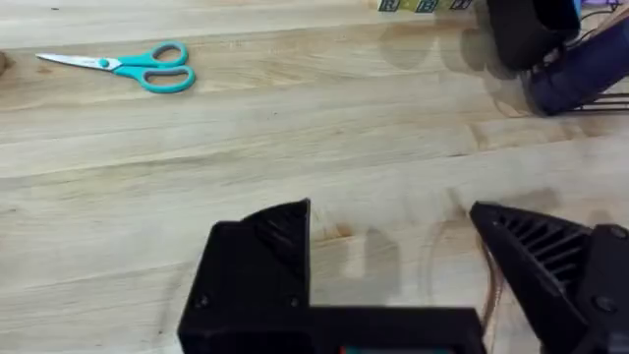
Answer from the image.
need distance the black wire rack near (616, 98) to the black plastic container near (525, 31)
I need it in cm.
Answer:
24.8 centimetres
